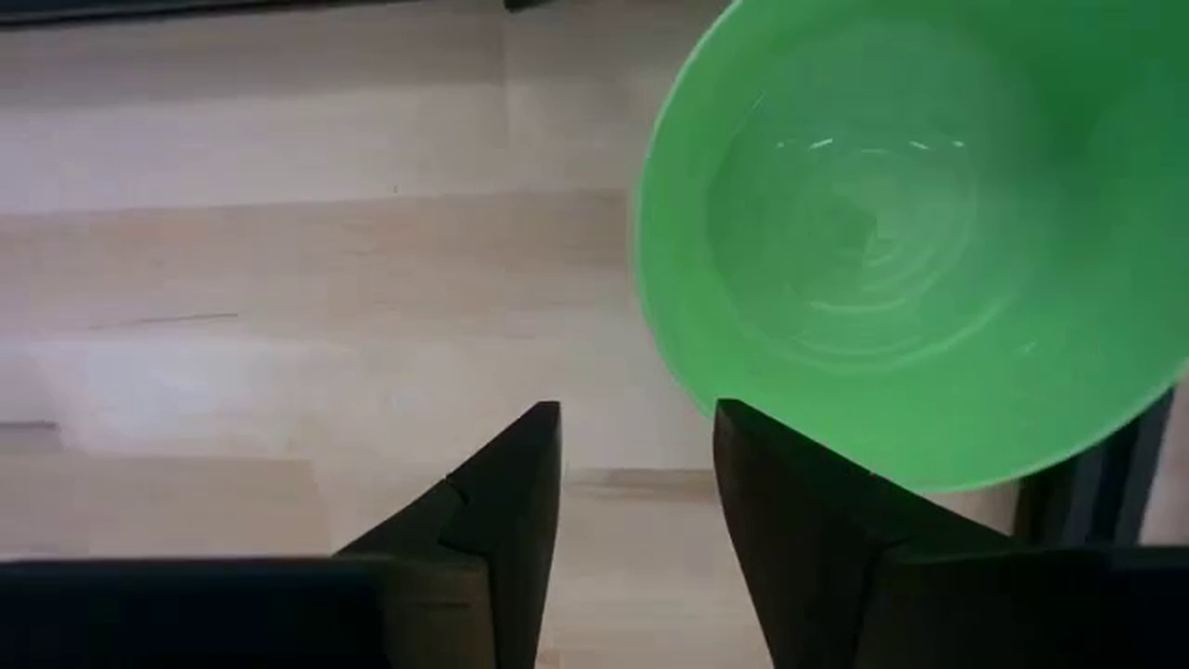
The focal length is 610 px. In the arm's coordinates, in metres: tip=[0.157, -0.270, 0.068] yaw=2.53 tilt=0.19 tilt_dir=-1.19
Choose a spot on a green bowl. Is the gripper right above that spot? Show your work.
Green bowl: at (911, 240)
Where the gripper would land: (669, 333)
Offset right in the image ~ 0.065 m
Offset up in the image ~ 0.029 m
Image right, in the arm's axes = (cos(yaw), sin(yaw)) = (cos(2.53), sin(2.53)) = (-0.819, 0.574)
Image up, in the arm's axes = (-sin(yaw), cos(yaw)) = (-0.574, -0.819)
Move = offset right * image right + offset up * image up = 0.065 * (-0.819, 0.574) + 0.029 * (-0.574, -0.819) = (-0.070, 0.014) m
Goal = tip + move = (0.157, -0.270) + (-0.070, 0.014) = (0.087, -0.256) m
Distance to move = sqrt((-0.070)**2 + 0.014**2) = 0.071 m
Lined up (within 0.02 m)? 0.071 >= 0.02, so no
